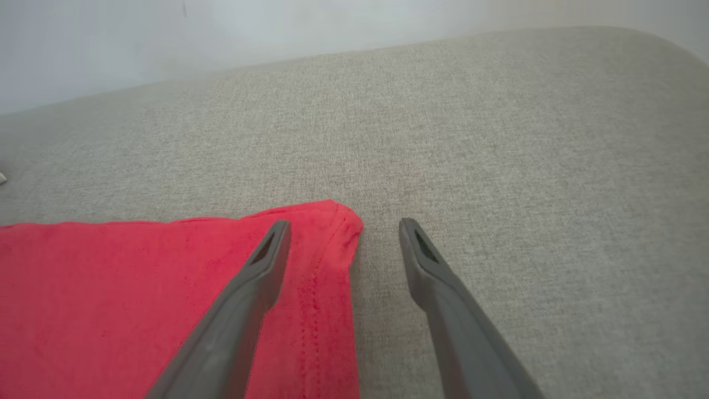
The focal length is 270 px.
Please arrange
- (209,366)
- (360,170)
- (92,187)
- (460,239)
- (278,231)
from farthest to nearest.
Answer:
(92,187) > (360,170) > (460,239) > (278,231) > (209,366)

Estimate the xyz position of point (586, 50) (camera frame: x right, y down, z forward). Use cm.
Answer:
(17.6, -12.9, 19.5)

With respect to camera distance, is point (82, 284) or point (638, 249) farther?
point (82, 284)

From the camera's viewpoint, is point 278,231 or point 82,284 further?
point 82,284

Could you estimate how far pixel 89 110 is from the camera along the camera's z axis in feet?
0.803

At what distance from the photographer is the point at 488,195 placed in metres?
0.133

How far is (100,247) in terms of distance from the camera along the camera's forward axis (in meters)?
0.144

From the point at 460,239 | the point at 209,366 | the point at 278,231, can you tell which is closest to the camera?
the point at 209,366

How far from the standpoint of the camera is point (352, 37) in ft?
1.205

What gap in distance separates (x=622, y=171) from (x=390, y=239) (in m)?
0.125

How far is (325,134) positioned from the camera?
0.170m

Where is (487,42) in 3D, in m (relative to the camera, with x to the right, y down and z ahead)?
(0.108, -0.145, 0.214)

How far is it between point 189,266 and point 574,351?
169mm

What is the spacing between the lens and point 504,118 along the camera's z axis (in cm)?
16.0

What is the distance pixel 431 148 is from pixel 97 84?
53.5 centimetres

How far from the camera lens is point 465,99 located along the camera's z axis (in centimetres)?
17.3

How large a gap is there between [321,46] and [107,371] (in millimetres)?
412

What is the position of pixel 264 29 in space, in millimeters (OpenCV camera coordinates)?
(-120, -256, 355)

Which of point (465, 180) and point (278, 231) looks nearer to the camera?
point (278, 231)

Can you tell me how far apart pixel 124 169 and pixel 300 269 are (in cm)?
15.5

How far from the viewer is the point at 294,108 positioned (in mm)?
190

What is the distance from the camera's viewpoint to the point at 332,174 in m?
0.151

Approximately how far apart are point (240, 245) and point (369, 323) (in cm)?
7.4
